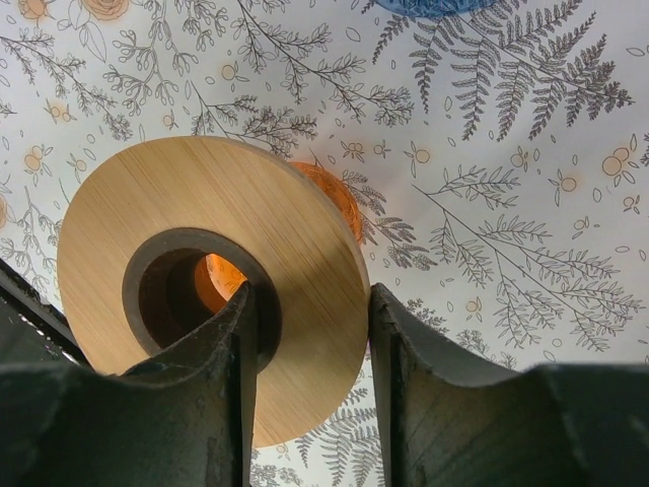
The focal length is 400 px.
The z-distance from the camera to the point at <14, 191> is 12.2 inches.
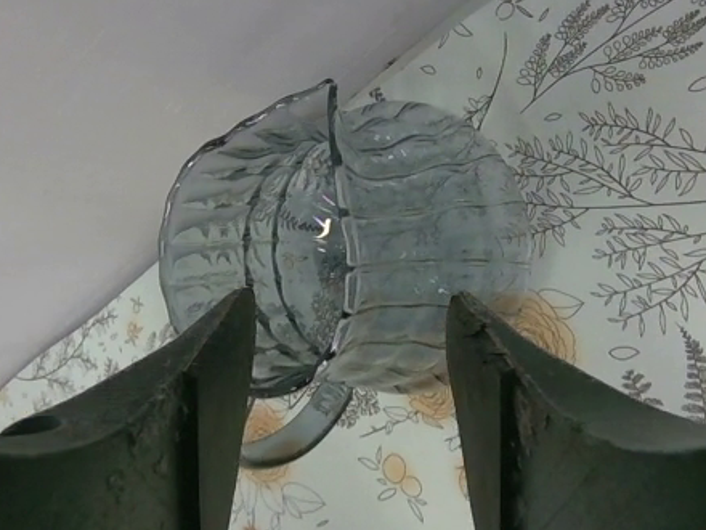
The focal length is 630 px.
The z-distance from the camera to the point at <501, 272> is 8.1 inches.
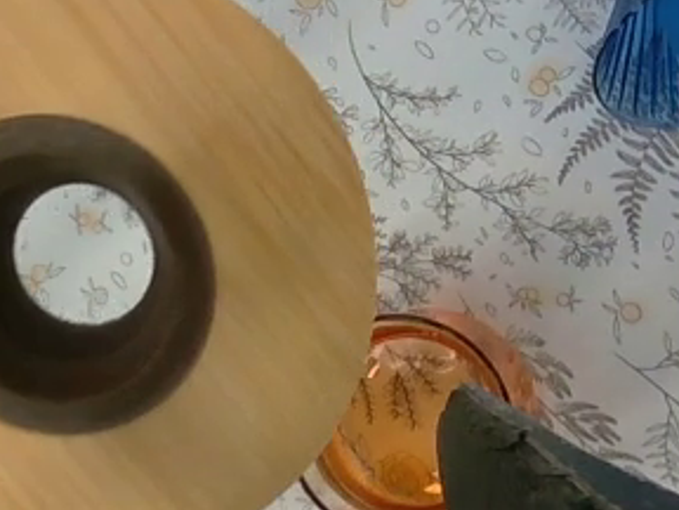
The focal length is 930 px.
The z-distance from the camera to the point at <43, 277> is 18.2 inches.
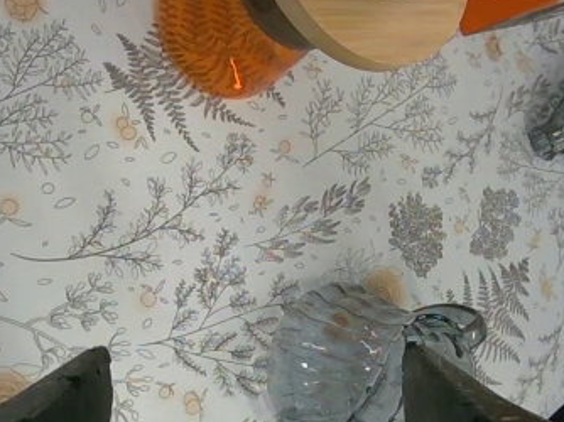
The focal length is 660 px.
The z-distance from the camera to the point at <475, 232> is 21.0 inches.
